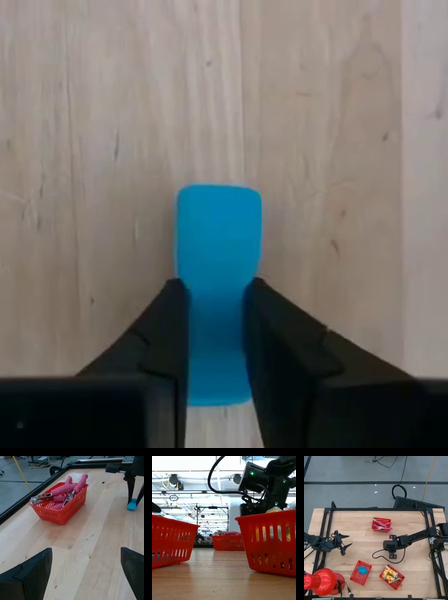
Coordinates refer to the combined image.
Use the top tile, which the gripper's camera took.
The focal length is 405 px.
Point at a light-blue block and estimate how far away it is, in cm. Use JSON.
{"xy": [219, 293], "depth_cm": 9.6}
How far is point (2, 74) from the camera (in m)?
0.10
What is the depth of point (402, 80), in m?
0.10
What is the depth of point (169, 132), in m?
0.10
